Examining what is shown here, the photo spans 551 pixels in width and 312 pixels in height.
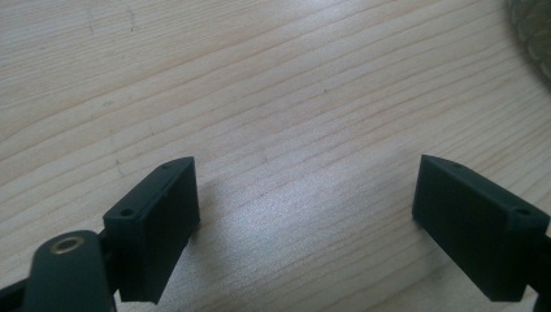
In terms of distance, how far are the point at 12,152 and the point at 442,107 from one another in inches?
7.37

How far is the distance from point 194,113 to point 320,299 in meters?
0.090

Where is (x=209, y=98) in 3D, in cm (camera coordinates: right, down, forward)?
(-3.0, -2.6, 12.8)

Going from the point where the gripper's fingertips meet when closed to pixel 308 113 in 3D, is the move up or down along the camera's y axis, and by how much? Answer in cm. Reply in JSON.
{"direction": "up", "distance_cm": 2.6}

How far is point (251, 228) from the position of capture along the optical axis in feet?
0.349

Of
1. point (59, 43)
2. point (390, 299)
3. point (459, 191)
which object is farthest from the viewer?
point (59, 43)

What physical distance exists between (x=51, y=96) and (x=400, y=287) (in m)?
0.167

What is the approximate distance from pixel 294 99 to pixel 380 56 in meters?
0.049

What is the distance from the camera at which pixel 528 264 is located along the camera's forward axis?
0.204 feet

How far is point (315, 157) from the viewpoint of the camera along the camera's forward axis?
117 millimetres

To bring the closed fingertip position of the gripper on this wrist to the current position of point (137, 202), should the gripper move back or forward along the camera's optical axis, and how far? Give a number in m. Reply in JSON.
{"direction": "back", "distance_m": 0.047}

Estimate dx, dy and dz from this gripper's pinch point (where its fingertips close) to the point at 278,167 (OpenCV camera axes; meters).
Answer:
(-0.008, -0.003, 0.002)

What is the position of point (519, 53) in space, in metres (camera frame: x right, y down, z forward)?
(0.118, -0.049, 0.135)

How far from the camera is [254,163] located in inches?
4.57

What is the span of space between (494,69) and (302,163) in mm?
104

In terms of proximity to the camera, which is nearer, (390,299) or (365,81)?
(390,299)

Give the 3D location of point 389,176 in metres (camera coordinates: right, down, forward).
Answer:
(0.046, 0.008, 0.113)

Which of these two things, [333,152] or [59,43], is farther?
[59,43]

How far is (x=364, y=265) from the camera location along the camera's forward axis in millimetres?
101

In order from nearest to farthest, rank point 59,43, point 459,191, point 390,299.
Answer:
point 459,191
point 390,299
point 59,43

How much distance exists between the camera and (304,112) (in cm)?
12.5

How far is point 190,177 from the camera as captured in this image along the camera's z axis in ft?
0.281

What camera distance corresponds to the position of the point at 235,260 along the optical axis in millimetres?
102

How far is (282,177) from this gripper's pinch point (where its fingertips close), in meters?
0.007

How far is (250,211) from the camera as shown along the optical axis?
109 mm

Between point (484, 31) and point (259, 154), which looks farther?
point (484, 31)
